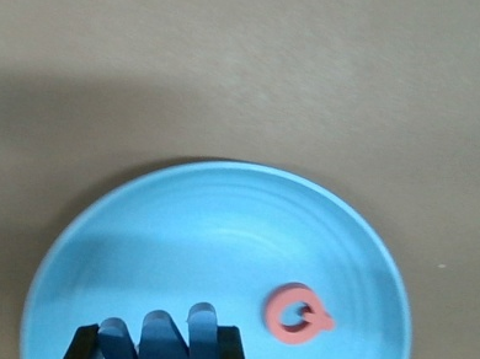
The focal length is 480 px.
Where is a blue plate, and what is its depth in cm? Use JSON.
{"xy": [216, 232], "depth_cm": 25.0}
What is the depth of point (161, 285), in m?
0.255
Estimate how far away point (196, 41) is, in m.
0.239
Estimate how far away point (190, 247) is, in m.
0.251
